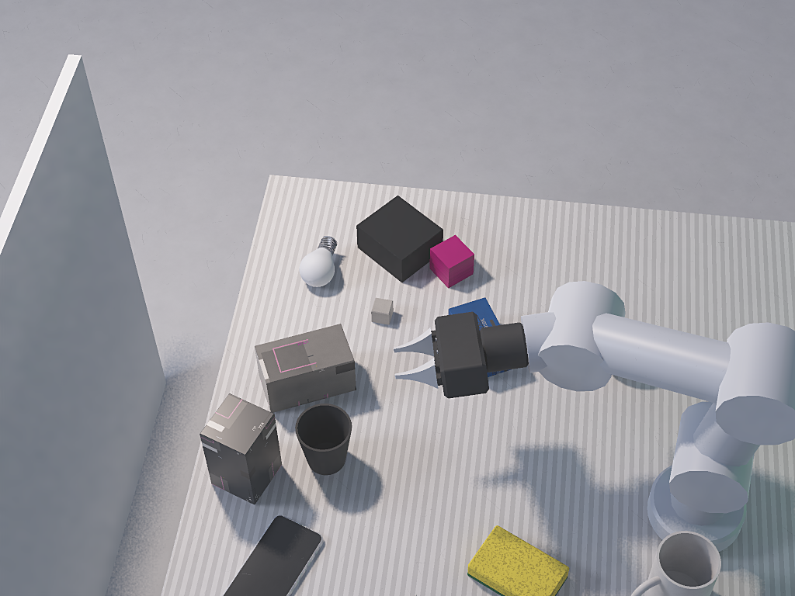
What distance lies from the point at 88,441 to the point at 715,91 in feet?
5.807

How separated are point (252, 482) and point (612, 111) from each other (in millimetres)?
1730

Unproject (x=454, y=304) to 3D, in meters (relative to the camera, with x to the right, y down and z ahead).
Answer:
(0.084, 0.010, 1.959)

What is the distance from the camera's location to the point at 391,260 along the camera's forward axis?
6.452ft

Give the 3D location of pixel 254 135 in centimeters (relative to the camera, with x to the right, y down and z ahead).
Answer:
(-33.6, -38.1, 310.4)

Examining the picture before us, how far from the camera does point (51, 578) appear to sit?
2.085 metres

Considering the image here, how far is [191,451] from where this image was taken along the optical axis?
257.6 cm

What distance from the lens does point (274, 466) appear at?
176.7 cm

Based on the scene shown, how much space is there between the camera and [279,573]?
168.6cm

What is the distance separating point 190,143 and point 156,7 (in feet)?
1.653

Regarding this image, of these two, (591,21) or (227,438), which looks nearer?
(227,438)

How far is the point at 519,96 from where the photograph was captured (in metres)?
3.177

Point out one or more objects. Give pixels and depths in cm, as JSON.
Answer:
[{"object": "cup", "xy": [324, 435], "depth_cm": 180.0}, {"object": "bulb", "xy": [319, 263], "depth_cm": 194.5}]

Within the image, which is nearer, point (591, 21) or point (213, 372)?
point (213, 372)

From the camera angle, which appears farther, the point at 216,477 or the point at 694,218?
the point at 694,218

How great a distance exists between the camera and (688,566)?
1.668 meters

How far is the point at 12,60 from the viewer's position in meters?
3.269

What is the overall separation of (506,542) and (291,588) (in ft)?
0.917
